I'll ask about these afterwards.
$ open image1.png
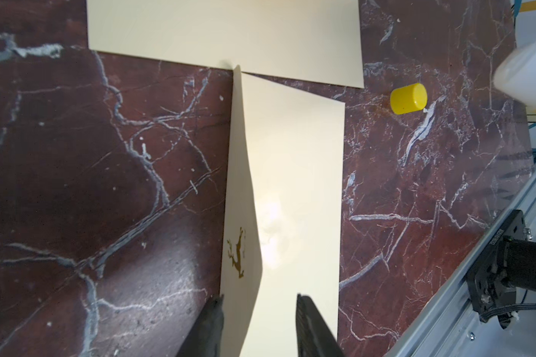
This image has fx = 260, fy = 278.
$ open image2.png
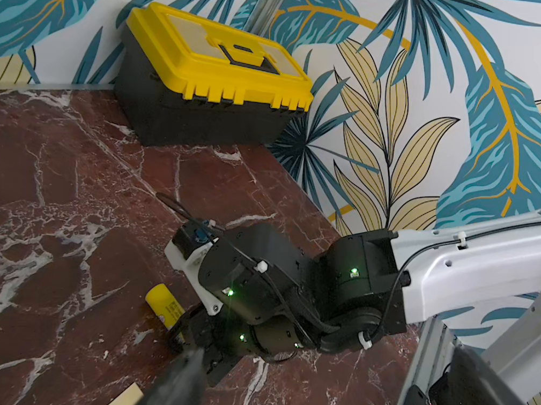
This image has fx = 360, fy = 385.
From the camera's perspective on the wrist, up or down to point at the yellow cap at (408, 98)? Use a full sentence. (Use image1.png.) In the camera picture, the vertical way to aim at the yellow cap at (408, 98) is up.
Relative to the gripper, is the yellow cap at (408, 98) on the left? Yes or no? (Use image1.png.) No.
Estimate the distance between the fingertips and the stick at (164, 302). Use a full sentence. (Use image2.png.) The separation between the fingertips and the stick at (164, 302) measures 16.2 inches.
